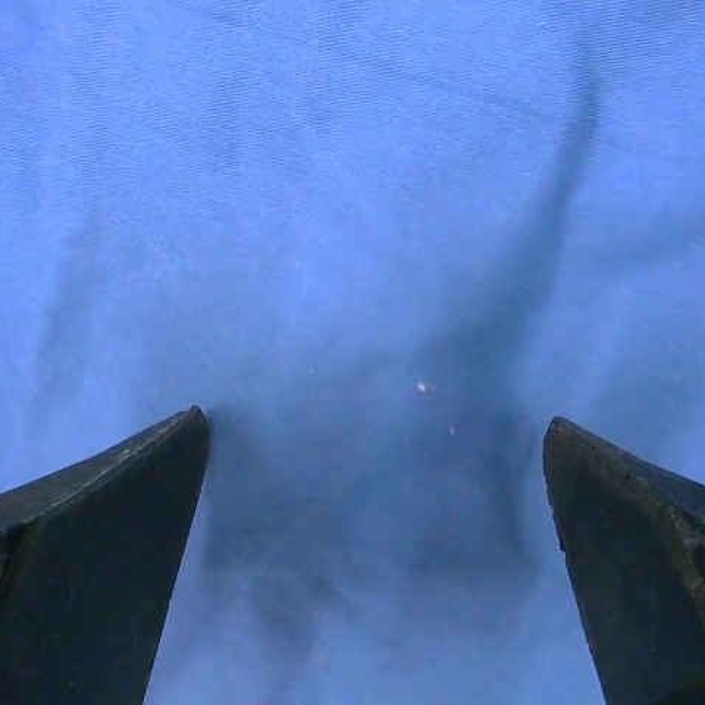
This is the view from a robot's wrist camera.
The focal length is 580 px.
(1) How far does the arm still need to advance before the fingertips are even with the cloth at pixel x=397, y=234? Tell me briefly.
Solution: Looks like 1.3 in.
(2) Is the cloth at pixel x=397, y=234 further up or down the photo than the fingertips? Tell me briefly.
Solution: The cloth at pixel x=397, y=234 is further up in the photo.
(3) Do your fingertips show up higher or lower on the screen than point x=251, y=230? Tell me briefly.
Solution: The fingertips are lower in the photo.
